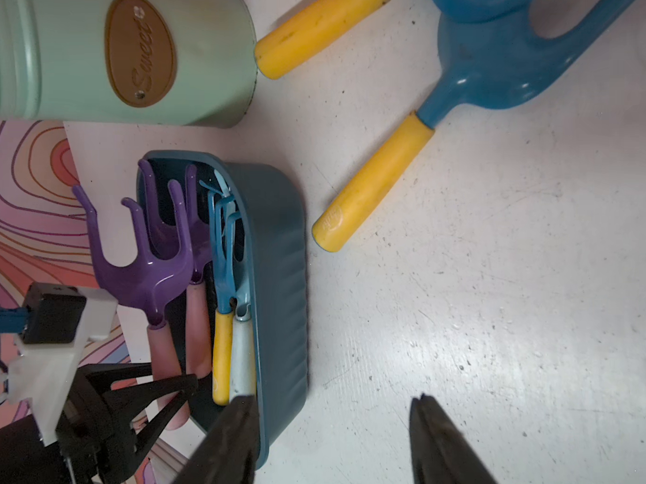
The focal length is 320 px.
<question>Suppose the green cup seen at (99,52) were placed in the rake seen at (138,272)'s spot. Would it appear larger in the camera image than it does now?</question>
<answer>no</answer>
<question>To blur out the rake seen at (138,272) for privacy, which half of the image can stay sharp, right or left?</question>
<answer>right</answer>
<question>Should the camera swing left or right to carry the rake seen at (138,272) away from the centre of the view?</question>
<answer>right</answer>
